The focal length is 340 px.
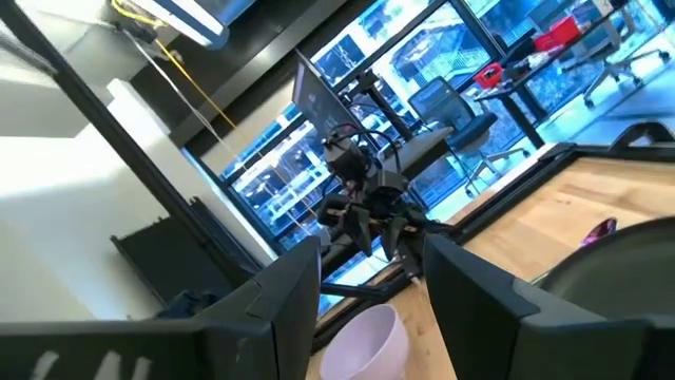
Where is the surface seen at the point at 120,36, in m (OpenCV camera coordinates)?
(-2.078, -1.438, 3.147)

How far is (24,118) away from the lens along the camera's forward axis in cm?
292.4

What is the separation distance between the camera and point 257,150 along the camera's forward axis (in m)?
3.785

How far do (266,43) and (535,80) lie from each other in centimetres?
279.5

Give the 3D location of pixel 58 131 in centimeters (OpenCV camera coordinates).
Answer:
(-279.2, -58.7, 330.7)

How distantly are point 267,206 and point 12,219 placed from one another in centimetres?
210.0

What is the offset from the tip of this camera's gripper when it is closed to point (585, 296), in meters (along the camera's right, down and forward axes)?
(0.268, 0.102, 0.284)

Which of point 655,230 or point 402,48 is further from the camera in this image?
point 402,48

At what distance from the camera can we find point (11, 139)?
9.651 ft

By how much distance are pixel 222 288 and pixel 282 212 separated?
40.77 inches

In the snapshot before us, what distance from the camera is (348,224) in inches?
22.75

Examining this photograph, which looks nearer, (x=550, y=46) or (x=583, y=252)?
(x=583, y=252)

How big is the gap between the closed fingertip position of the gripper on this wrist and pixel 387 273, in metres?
0.771

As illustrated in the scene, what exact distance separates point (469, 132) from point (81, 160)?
12.660 ft

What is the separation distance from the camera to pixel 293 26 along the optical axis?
139.85 inches

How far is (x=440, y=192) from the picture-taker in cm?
360.1

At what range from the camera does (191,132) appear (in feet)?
12.245

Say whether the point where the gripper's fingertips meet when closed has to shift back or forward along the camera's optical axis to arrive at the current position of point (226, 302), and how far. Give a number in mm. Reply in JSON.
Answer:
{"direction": "back", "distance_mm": 44}

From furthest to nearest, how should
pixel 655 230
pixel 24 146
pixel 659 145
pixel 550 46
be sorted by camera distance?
pixel 24 146
pixel 550 46
pixel 659 145
pixel 655 230

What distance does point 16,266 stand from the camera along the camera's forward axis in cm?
252.9

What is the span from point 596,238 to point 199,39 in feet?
9.115

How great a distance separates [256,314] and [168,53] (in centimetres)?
424.5

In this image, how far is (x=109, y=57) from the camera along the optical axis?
3.264m

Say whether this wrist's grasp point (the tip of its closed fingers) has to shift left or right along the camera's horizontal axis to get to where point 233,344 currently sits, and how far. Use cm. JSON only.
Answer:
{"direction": "left", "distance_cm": 2.5}

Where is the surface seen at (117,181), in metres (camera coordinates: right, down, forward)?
(-2.376, -0.112, 3.556)

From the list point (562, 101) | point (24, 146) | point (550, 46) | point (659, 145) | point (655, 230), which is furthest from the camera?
point (562, 101)

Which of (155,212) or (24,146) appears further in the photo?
(155,212)
